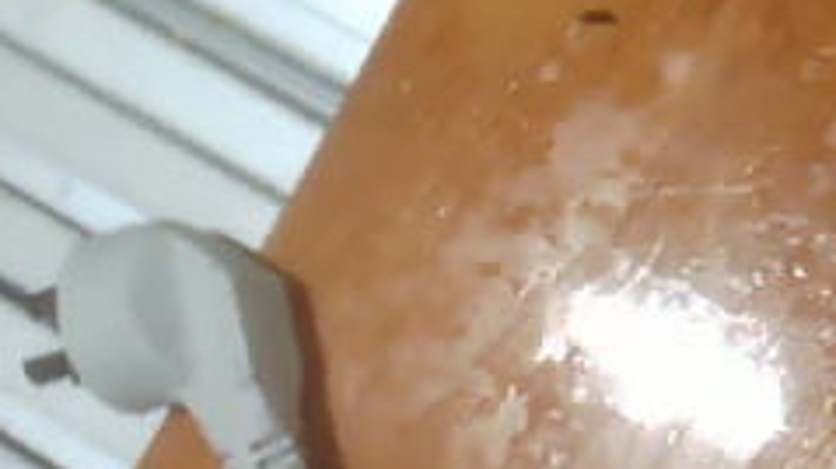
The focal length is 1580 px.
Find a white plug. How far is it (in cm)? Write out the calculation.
Position in the image: (176, 323)
Opposite edges: (67, 258), (299, 432)
Span in pixels = √((299 - 67)² + (432 - 258)²) = 290 px
Physical span ≈ 5.4 cm
Depth = focal length · physical span / span in pixels = 1580 · 5.4 / 290 = 29.4 cm
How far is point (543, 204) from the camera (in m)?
0.315
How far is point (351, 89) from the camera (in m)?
0.323
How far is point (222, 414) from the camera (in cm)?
29.1
